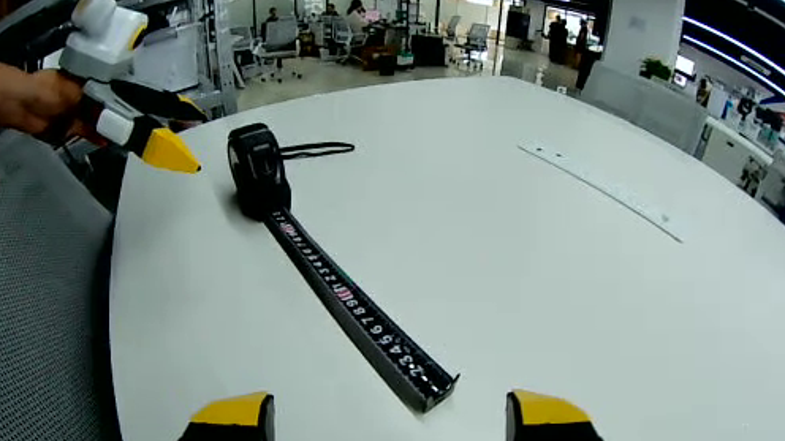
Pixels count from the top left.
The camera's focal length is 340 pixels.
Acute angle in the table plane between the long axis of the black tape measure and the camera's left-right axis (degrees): 49 deg
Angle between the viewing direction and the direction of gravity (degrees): 54 deg
